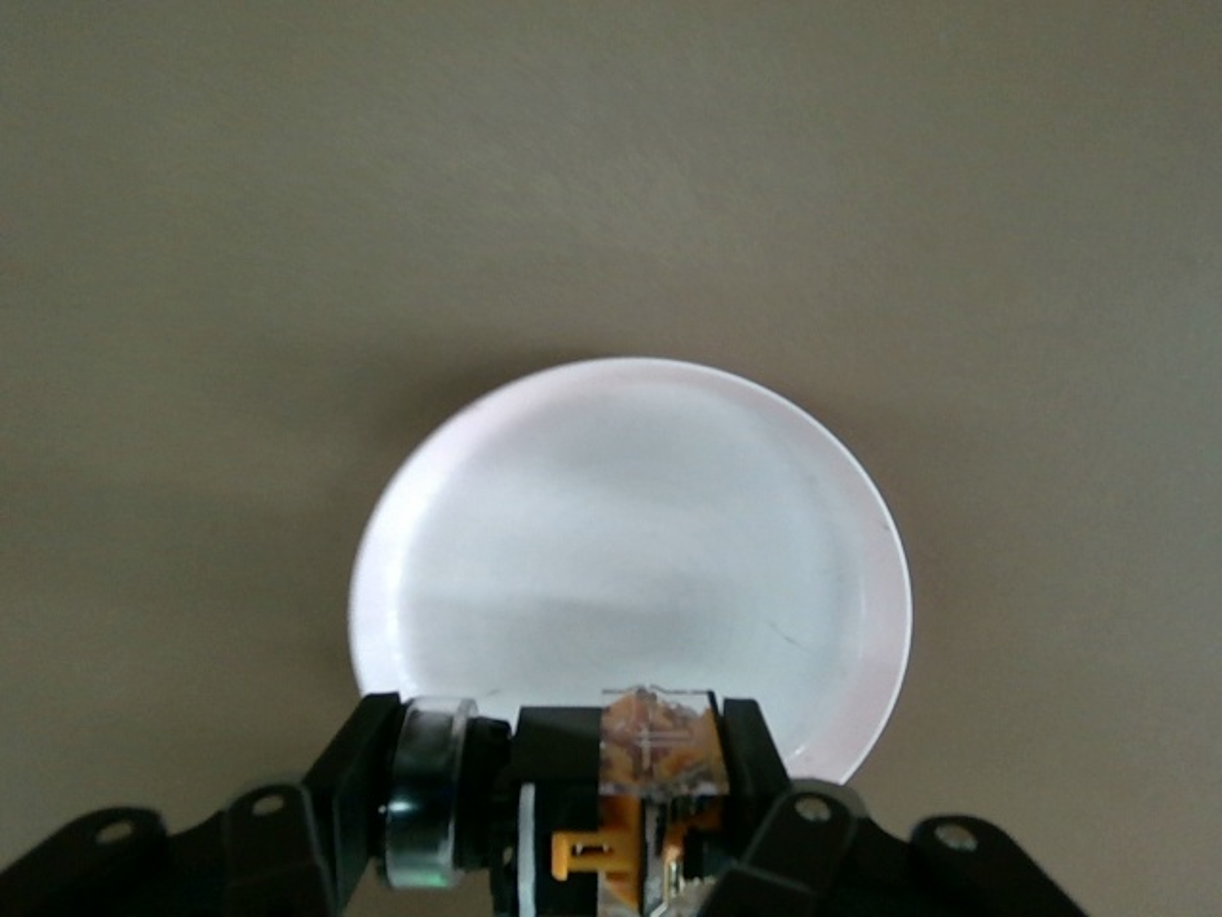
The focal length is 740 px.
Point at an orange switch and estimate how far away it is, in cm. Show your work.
Location: (657, 765)
Endpoints: (601, 782), (719, 826)
Apparent size = √((719 - 601)² + (826 - 782)²) = 126 px
Physical size ≈ 2.3 cm
Distance = focal length × physical size / apparent size = 740 × 2.3 / 126 = 13.5 cm
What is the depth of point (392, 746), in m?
0.143
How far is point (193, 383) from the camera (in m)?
0.241
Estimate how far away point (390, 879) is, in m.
0.133
